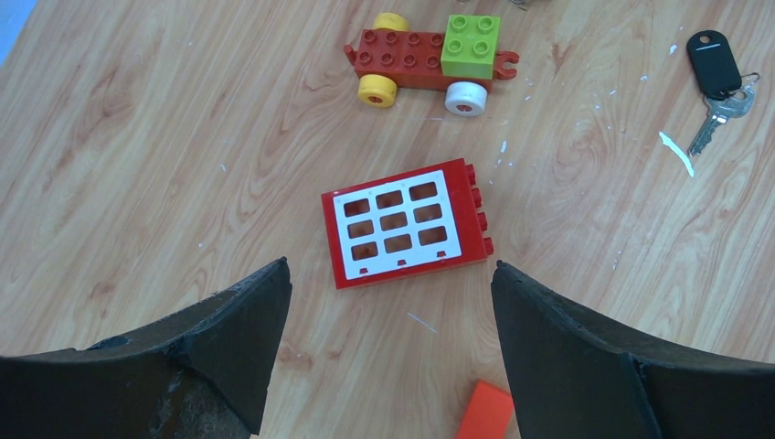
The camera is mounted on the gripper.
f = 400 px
- If x were measured leftward from the right edge, which of the key at [727, 109] and the image centre would have the higher x, the centre or the object?
- the centre
- If this photo were flipped vertically, which side of the key at [727, 109] would the toy car at [451, 61] appear on, left or right?
- left
- If a crop box centered on the black tag at [711, 58] were slid until it was centered on the toy car at [451, 61], would it slide left or right?
- left
- Going to the black tag at [711, 58] and then back again, does the gripper move rightward first, in the camera's view?
- yes
